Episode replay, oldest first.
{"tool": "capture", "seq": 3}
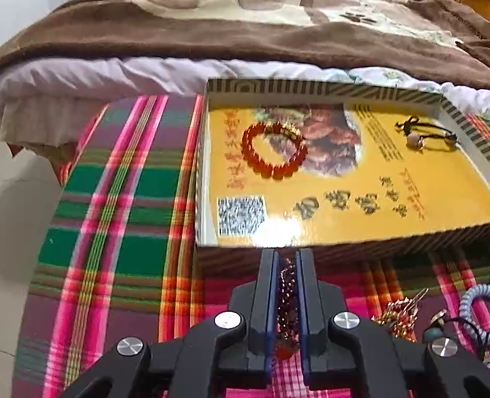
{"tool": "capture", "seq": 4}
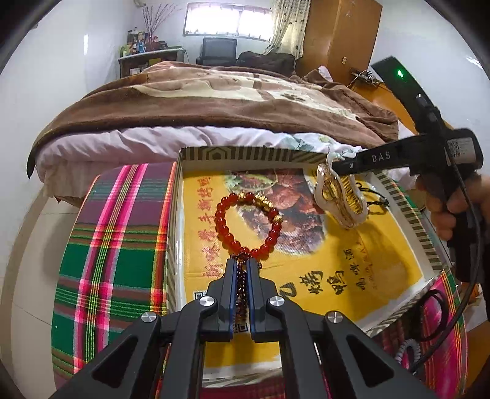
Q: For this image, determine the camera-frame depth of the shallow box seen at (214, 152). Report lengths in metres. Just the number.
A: 0.222
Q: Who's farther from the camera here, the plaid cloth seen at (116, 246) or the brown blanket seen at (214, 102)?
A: brown blanket
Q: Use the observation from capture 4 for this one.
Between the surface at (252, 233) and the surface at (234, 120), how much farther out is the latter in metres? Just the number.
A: 0.268
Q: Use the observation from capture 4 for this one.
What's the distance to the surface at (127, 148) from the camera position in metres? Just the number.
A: 0.354
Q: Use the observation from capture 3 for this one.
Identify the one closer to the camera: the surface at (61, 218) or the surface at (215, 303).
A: surface at (215, 303)
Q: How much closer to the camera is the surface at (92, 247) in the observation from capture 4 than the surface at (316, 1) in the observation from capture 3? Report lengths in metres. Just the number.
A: 0.892
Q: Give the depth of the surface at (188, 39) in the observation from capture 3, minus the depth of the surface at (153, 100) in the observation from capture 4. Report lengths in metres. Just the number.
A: 0.116
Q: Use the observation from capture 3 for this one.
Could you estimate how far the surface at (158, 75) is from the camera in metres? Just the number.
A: 0.529
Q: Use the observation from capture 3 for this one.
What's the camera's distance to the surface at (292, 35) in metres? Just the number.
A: 0.680
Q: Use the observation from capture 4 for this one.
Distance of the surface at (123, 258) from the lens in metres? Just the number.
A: 0.144
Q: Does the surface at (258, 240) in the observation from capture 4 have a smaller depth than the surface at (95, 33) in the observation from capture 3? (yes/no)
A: Yes
